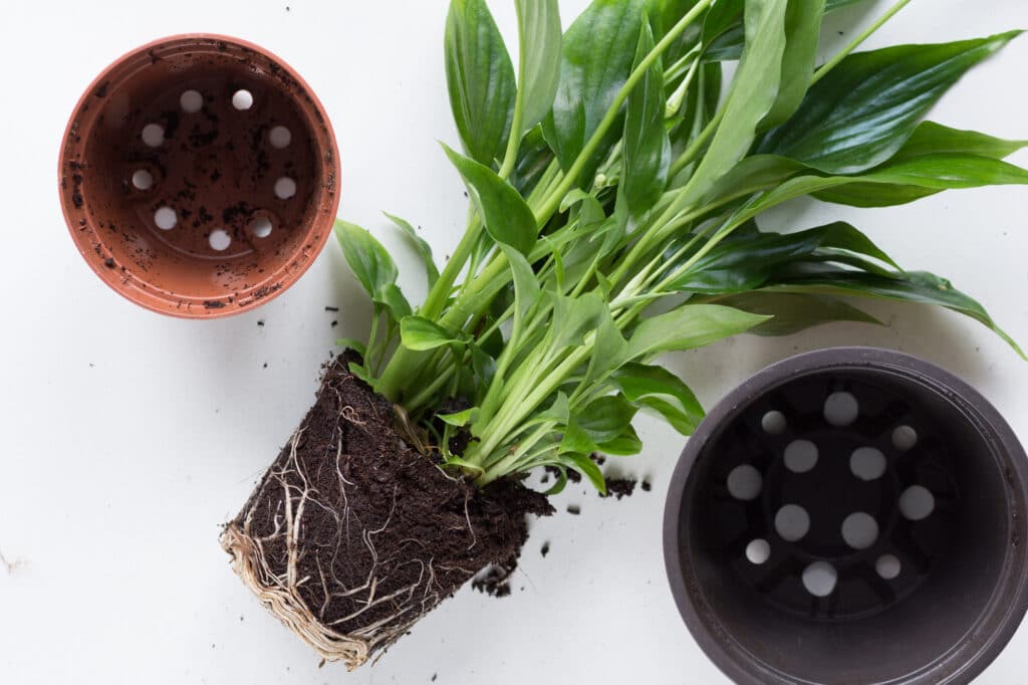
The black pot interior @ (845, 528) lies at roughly 24 in from the camera.
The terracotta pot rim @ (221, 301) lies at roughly 22 in from the camera.
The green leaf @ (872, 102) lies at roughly 21 in from the camera.
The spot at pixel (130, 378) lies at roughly 24 in from the camera.
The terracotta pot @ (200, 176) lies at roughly 23 in from the camera.
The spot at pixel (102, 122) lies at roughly 22 in from the camera.
